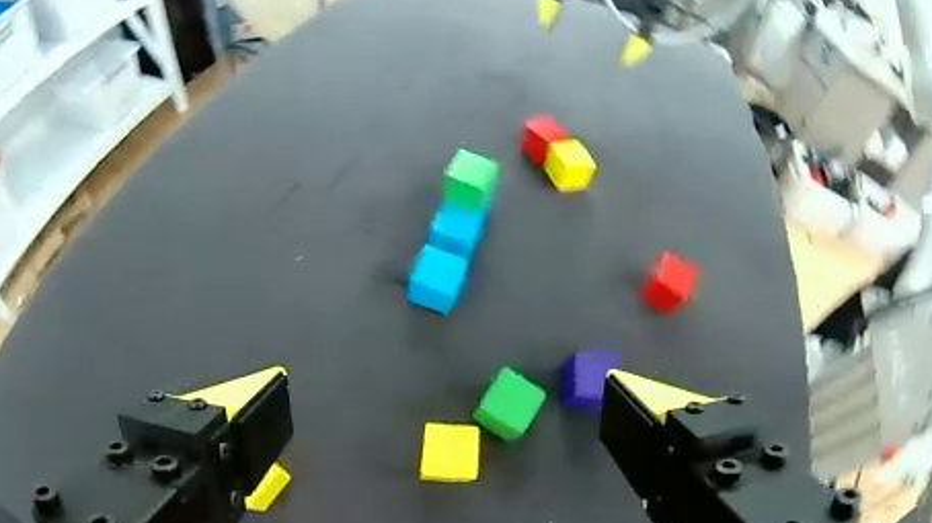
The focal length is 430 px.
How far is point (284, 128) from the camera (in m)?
0.413
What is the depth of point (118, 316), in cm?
26.2
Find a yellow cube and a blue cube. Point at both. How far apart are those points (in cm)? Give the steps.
Yellow cube: pixel (450, 454), depth ≈ 20.9 cm
Blue cube: pixel (436, 282), depth ≈ 28.0 cm
Offset across the image ≈ 8.7 cm
Depth offset = 28.0 - 20.9 = 7.1 cm
Straight-line distance = √(offset across the image² + depth offset²) = √(8.7² + 7.1²) = 11.2 cm
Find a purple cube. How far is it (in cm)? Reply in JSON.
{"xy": [586, 368], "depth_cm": 24.6}
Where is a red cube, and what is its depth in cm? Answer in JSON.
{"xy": [674, 279], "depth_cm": 29.3}
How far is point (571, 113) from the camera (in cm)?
46.6
